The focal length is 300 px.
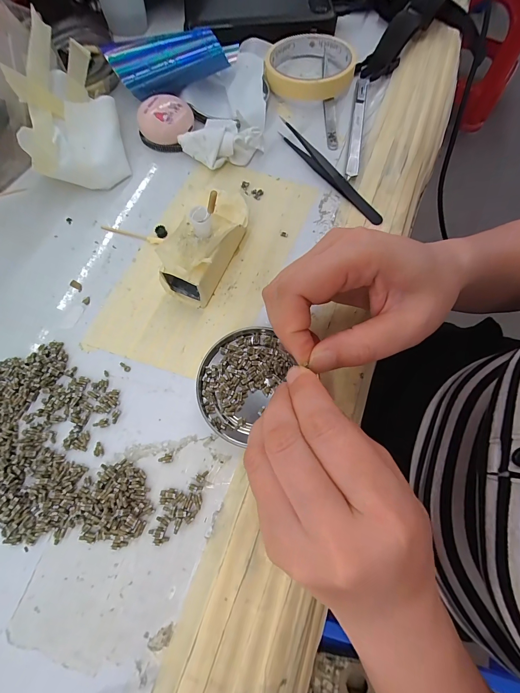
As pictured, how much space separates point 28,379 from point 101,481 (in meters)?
0.084

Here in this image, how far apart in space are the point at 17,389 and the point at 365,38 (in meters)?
0.509

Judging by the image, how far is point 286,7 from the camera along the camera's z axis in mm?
315

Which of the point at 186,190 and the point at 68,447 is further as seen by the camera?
the point at 186,190

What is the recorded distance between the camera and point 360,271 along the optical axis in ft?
0.482

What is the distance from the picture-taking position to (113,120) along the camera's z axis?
27.0 cm

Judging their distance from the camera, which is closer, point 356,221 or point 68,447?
point 68,447

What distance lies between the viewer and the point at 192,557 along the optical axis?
0.176 m

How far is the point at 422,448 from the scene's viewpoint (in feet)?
0.952

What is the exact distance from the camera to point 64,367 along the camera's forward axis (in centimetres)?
20.8

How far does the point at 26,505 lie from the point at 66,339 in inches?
4.17

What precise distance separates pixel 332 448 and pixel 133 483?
0.132 metres

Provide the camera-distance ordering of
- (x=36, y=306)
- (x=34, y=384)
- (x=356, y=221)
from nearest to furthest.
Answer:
(x=34, y=384), (x=36, y=306), (x=356, y=221)

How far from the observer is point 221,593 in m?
0.165

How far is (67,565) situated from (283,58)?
0.476m

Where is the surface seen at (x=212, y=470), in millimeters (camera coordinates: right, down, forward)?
(-30, 78, 191)

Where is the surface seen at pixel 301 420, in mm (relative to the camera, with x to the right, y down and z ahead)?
(17, 29, 121)

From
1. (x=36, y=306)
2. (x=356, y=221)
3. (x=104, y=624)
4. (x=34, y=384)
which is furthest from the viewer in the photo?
(x=356, y=221)

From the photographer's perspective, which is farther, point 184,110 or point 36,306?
point 184,110

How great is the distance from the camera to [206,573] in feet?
0.564

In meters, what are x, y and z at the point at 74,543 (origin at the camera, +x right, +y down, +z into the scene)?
(-0.107, 0.114, 0.176)

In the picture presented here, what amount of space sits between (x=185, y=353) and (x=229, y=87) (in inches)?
10.85

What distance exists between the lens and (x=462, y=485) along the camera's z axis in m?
0.246
